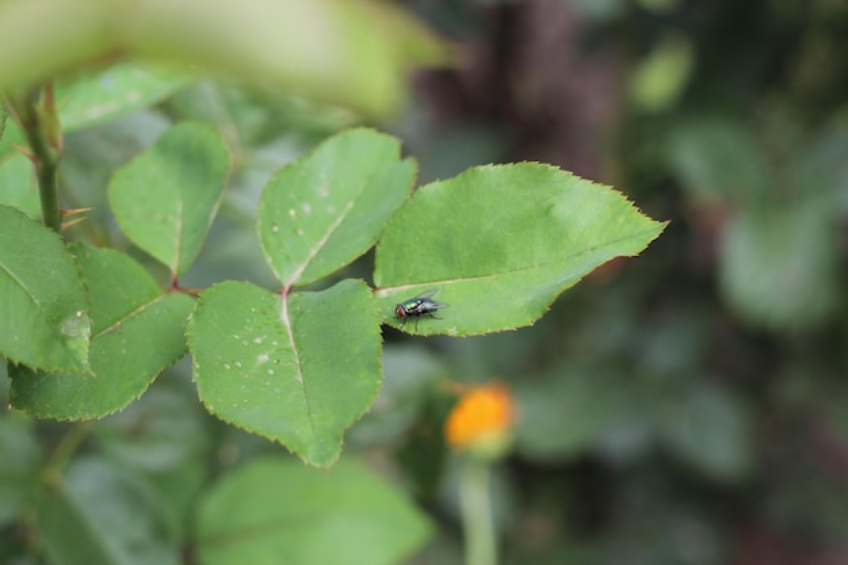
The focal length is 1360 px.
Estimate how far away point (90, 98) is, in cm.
30.9
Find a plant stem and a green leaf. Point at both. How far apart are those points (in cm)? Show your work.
Plant stem: at (42, 148), depth ≈ 23.7 cm
Green leaf: at (501, 244), depth ≈ 24.2 cm
Gap across the image ≈ 8.2 cm
Depth gap = 24.2 − 23.7 = 0.5 cm
Distance = √(gap across the image² + depth gap²) = √(8.2² + 0.5²) = 8.2 cm
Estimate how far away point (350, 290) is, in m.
0.242
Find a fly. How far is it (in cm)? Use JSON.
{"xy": [419, 308], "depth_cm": 24.9}
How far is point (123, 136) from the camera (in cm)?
35.6
